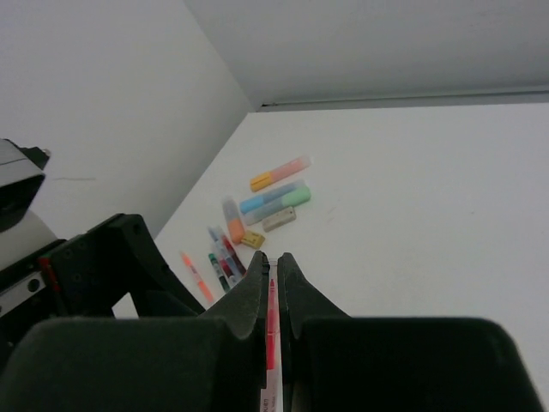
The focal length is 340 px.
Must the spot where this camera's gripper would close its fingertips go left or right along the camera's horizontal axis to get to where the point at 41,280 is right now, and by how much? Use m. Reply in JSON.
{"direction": "left", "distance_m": 0.119}

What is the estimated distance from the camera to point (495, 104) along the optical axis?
49.1cm

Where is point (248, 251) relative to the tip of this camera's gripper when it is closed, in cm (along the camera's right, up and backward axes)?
(-4.5, -4.4, -37.3)

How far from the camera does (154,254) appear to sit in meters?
0.215

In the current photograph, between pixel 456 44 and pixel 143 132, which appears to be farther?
pixel 143 132

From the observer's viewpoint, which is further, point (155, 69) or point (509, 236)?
point (155, 69)

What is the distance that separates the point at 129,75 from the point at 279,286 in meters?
0.697

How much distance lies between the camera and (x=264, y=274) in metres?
0.114

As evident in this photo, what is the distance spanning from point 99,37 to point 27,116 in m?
0.193

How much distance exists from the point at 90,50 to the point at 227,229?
415 millimetres

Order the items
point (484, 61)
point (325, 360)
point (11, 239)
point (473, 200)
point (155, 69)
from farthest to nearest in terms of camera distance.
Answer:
point (155, 69) → point (484, 61) → point (473, 200) → point (11, 239) → point (325, 360)

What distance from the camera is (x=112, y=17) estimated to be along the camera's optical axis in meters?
0.625

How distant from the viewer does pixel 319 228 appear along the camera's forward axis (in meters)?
0.481

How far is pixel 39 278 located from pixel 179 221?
50.0 cm

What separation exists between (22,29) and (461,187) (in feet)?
2.287

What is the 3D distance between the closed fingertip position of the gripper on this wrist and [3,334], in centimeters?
12.7

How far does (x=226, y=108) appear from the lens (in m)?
0.847

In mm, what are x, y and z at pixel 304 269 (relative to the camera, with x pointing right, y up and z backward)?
(35, -81, -451)

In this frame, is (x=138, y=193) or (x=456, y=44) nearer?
(x=456, y=44)

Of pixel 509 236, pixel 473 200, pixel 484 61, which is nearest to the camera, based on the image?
pixel 509 236

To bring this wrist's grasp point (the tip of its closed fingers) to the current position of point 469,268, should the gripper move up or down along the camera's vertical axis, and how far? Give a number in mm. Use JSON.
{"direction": "down", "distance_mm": 40}

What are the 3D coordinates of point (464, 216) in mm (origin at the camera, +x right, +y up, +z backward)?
(215, -10, -387)

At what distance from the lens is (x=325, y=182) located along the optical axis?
1.746 ft

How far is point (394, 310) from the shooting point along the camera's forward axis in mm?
363

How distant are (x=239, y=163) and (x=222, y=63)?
0.299 meters

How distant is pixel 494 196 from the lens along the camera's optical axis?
384 mm

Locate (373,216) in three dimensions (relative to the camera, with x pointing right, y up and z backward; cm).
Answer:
(12.6, -1.1, -44.9)
